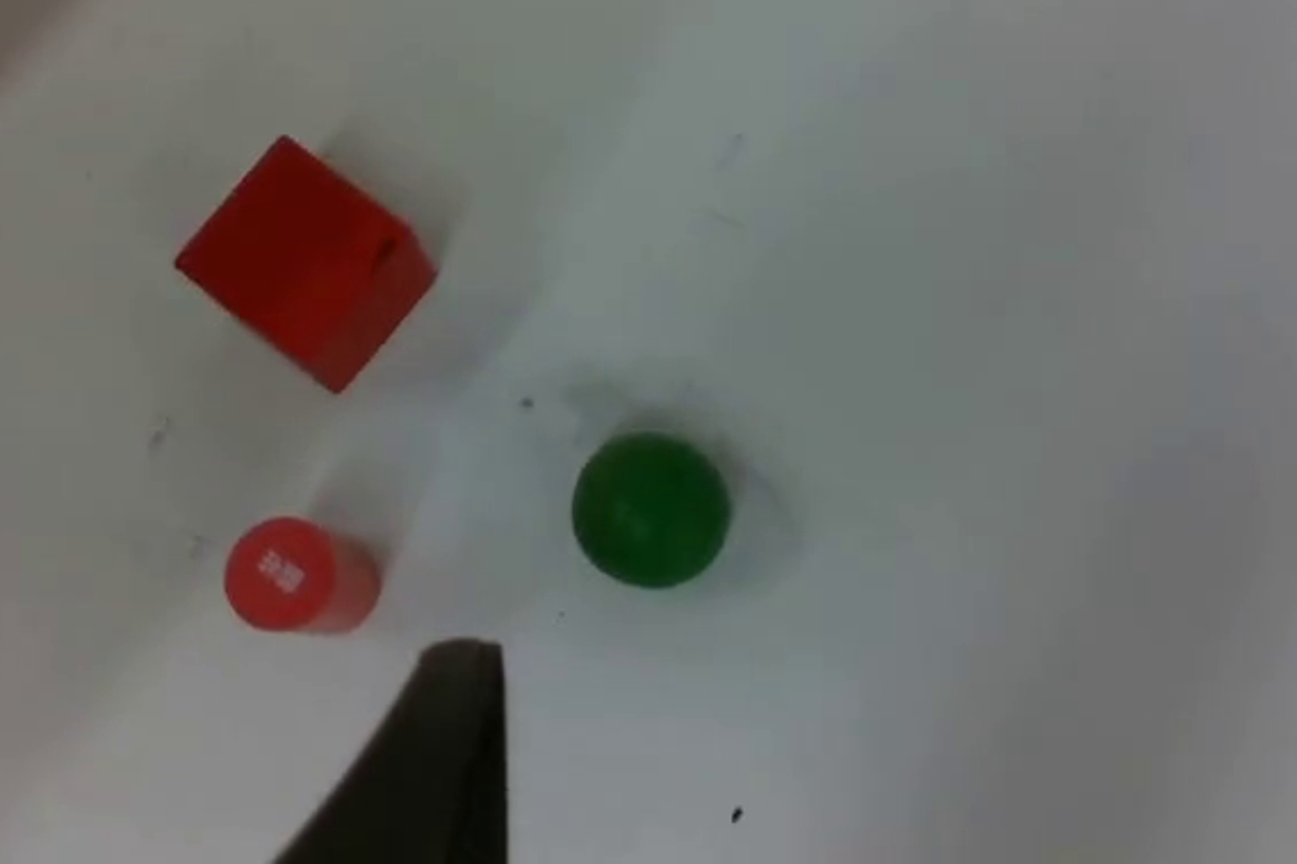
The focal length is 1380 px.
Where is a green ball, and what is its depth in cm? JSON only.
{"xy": [650, 500], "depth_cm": 37.4}
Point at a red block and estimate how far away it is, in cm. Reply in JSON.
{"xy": [302, 254], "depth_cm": 38.7}
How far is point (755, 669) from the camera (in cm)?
39.9
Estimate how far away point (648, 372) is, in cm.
42.4
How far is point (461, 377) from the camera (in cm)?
42.6
